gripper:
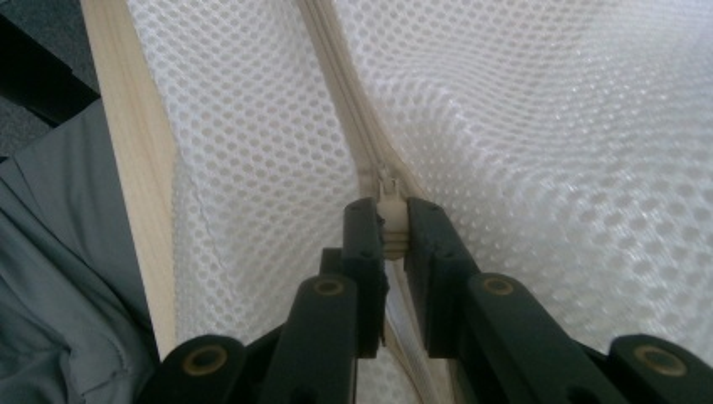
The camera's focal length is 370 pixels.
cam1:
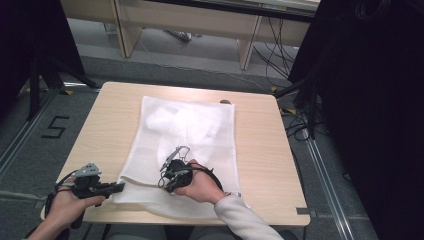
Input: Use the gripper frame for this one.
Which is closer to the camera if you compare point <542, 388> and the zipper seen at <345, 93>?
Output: point <542, 388>
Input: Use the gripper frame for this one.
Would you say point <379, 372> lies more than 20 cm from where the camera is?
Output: no
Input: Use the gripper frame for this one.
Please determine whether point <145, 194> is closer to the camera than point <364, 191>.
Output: no
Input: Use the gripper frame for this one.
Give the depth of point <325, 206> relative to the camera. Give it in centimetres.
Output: 10.1 cm
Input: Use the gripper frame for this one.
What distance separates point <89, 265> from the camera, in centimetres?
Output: 21.1 cm
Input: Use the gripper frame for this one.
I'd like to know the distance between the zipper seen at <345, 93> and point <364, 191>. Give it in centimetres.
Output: 2.9 cm
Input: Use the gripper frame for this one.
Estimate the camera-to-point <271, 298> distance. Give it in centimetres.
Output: 9.9 cm
